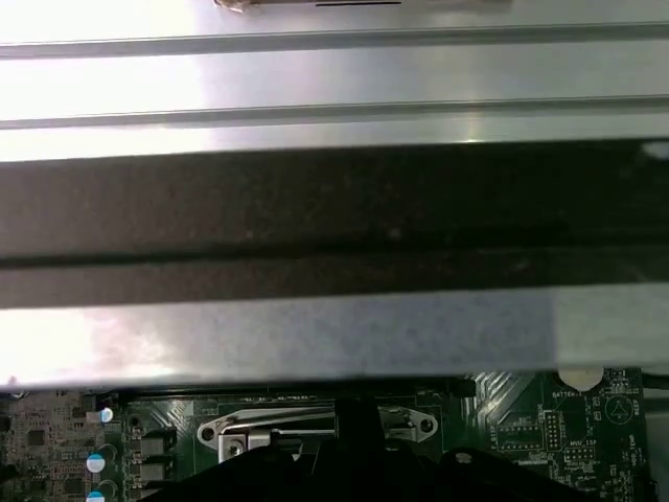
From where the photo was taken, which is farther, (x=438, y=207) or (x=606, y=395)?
(x=606, y=395)

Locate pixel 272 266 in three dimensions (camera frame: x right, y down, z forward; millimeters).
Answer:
(-5, 1, 33)

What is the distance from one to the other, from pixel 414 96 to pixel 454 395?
0.148 m

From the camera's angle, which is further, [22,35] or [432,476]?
[22,35]

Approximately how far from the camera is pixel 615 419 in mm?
179

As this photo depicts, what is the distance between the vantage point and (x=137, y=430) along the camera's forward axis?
0.580 feet

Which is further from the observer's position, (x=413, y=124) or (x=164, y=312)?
(x=413, y=124)

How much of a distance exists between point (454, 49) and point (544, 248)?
0.713ft

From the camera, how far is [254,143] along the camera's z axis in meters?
0.216

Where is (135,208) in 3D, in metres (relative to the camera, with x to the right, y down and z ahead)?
(-0.016, -0.004, 0.033)

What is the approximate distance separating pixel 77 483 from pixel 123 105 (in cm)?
18.0

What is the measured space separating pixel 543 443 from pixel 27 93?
30.1 cm

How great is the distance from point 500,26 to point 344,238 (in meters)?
0.235

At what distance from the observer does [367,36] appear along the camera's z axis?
216 mm

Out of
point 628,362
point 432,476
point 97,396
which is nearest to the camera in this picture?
point 628,362

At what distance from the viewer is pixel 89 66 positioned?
214 mm

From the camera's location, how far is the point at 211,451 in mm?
177

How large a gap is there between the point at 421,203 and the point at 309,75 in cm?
20.3

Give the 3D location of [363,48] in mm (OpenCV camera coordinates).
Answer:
(16, -108, 216)

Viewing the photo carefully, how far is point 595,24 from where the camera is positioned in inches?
8.54

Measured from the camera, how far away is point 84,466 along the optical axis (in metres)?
0.176

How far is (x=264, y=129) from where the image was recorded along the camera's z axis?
0.707ft

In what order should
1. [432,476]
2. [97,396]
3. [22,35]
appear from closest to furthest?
1. [432,476]
2. [97,396]
3. [22,35]
